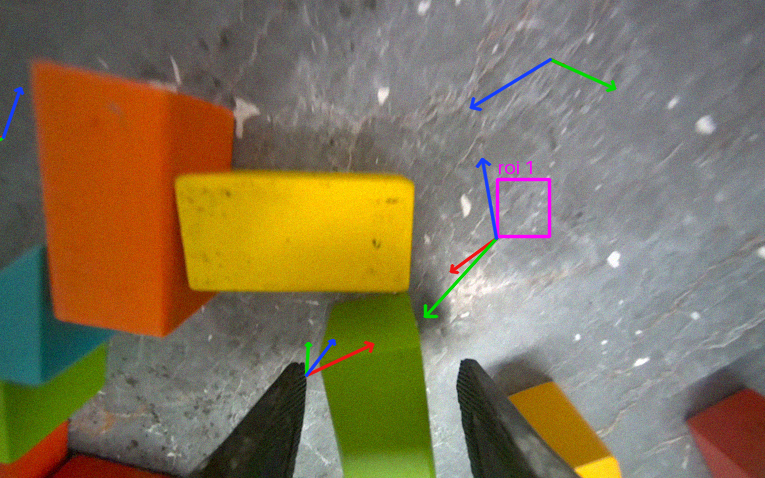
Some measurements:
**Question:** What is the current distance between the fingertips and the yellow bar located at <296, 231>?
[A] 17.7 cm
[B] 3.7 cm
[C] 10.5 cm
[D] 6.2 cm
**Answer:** [D] 6.2 cm

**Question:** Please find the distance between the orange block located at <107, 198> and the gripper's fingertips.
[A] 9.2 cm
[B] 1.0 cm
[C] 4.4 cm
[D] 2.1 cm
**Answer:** [A] 9.2 cm

